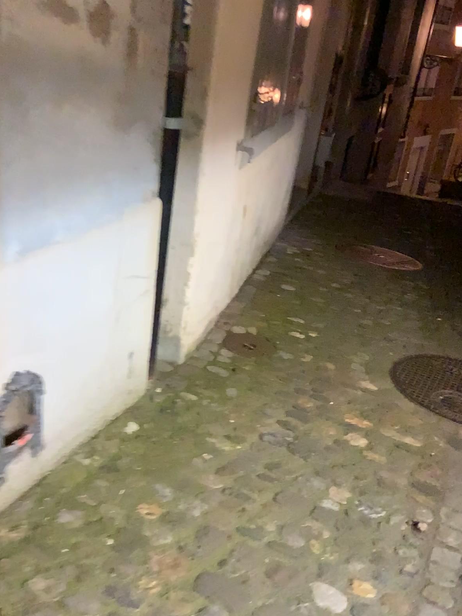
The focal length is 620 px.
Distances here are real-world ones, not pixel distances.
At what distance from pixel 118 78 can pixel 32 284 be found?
625 millimetres

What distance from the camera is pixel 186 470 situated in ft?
6.76

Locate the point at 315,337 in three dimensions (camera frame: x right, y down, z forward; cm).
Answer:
(45, 16, 333)

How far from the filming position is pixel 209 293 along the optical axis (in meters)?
3.12

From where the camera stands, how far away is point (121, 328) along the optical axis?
2209mm

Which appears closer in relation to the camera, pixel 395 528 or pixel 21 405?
pixel 21 405

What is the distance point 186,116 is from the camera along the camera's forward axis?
223 cm

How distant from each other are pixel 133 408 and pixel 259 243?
7.04 feet

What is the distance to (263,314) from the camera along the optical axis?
138 inches

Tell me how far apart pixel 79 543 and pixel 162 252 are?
3.90ft

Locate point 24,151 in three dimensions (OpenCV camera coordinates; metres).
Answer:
(-0.49, -0.37, 1.45)

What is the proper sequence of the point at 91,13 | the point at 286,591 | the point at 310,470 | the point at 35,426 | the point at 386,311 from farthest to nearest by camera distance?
the point at 386,311 → the point at 310,470 → the point at 35,426 → the point at 286,591 → the point at 91,13

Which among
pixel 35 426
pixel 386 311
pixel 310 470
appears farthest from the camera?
pixel 386 311

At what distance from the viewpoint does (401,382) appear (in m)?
3.02

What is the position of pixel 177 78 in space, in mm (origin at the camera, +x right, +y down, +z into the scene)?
(-178, -763, 2062)

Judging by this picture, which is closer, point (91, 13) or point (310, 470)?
point (91, 13)

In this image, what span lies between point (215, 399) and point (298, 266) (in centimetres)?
208

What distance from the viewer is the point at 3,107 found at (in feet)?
4.41

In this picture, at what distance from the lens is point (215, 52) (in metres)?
2.26

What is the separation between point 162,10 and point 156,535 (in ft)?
5.03

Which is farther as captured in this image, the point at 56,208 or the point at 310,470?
the point at 310,470

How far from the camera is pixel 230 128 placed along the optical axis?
275 centimetres

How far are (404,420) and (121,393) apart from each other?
121cm
